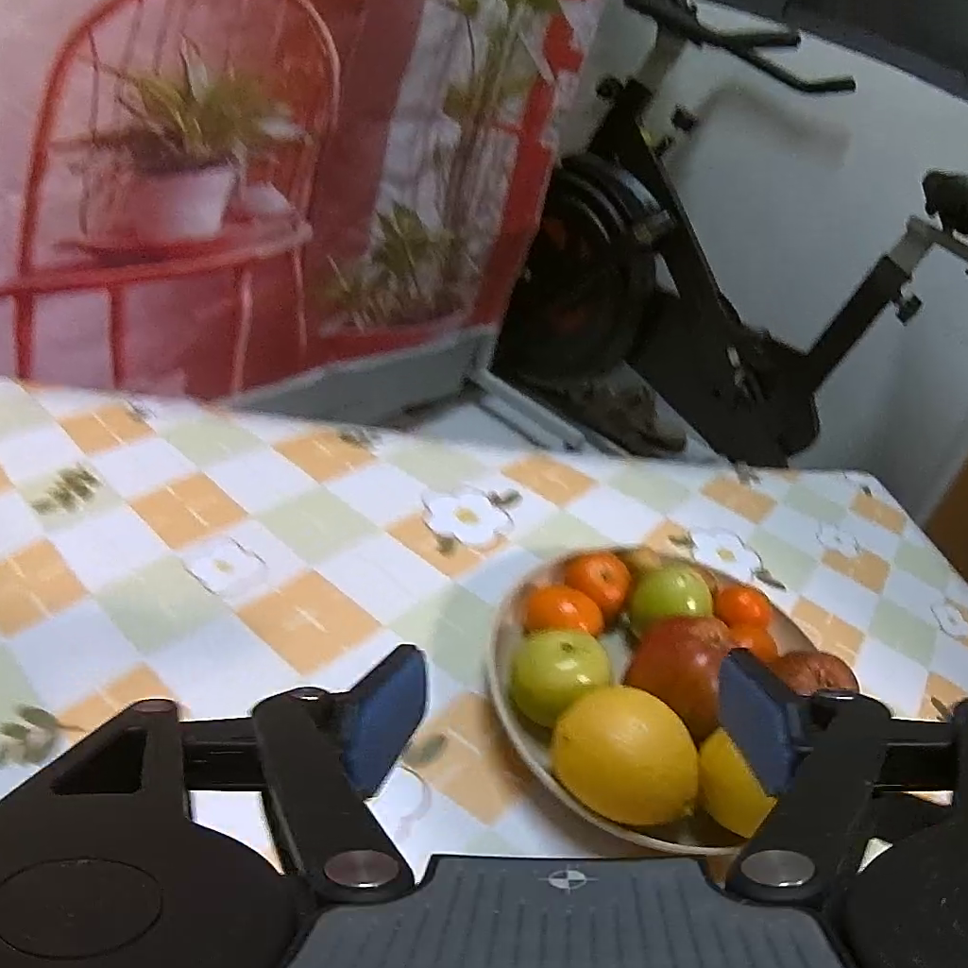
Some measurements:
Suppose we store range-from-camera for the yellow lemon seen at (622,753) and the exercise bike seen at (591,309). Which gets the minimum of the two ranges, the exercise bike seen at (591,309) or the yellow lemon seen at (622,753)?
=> the yellow lemon
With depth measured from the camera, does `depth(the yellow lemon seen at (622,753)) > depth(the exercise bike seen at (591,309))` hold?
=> no
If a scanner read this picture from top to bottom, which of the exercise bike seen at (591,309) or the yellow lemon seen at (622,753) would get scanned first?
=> the exercise bike
